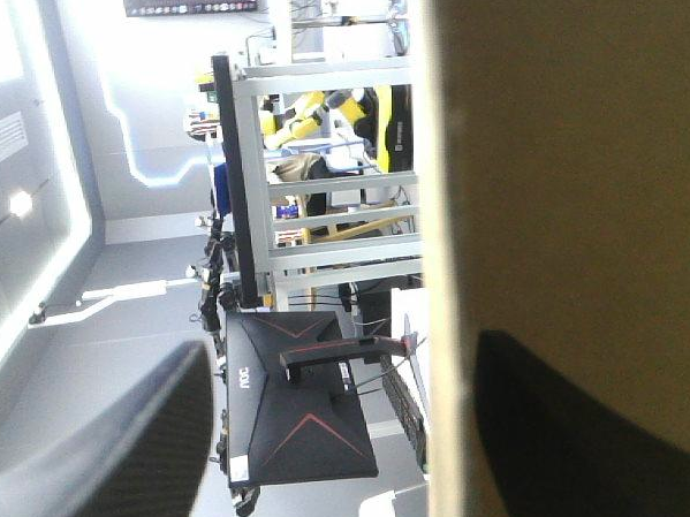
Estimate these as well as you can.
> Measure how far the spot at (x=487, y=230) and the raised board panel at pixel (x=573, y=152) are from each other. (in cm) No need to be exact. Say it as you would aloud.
three centimetres
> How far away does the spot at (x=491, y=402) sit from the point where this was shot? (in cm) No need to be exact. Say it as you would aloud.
eleven centimetres
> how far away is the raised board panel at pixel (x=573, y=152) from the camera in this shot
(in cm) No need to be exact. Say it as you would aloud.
fourteen centimetres
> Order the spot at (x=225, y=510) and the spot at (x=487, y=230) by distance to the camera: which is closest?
the spot at (x=487, y=230)
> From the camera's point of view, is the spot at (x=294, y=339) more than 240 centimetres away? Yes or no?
no
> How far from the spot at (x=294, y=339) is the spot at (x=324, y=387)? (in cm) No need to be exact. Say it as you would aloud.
eighteen centimetres
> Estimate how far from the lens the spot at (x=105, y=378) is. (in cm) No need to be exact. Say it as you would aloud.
three hundred thirteen centimetres
